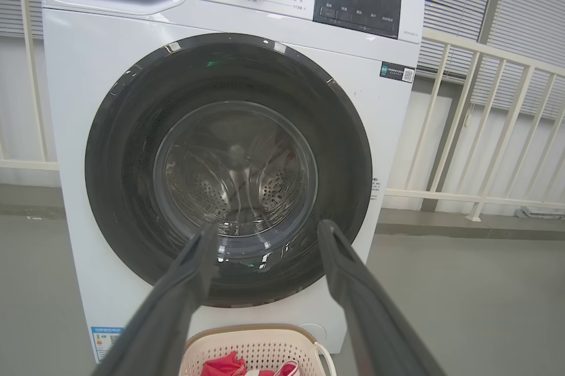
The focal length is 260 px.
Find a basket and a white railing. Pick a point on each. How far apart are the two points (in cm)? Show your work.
Basket: pixel (270, 344), depth ≈ 60.9 cm
White railing: pixel (478, 198), depth ≈ 172.5 cm
Offset in the image plane ≈ 144.3 cm
Depth offset = 172.5 - 60.9 = 111.6 cm
Total distance = √(offset in the image plane² + depth offset²) = √(144.3² + 111.6²) = 182.4 cm
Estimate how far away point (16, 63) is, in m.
1.143
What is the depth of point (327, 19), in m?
0.410
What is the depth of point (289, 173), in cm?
50.6
